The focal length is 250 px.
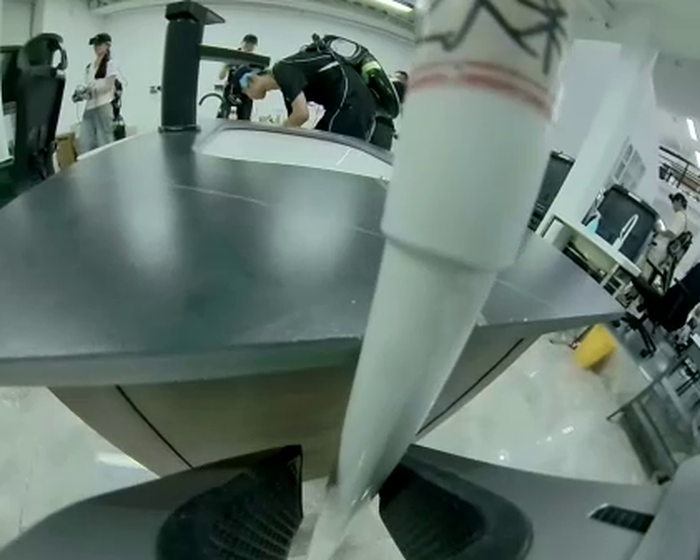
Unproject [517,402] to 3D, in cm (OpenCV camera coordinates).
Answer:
(85.6, 58.1, 103.6)

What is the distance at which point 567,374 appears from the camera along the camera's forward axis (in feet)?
4.482

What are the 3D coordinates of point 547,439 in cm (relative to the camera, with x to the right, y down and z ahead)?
(99.0, 72.9, 89.6)

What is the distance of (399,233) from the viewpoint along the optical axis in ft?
0.178

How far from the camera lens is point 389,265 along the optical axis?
2.21 inches

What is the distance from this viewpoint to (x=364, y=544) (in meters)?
0.447

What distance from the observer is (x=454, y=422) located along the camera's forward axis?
85.5cm

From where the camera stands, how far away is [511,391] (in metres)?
1.086

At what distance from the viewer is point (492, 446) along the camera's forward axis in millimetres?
806

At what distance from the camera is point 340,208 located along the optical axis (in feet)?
0.420

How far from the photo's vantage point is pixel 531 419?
3.179 feet

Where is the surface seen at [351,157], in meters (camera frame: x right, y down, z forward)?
(0.005, -0.269, 0.537)
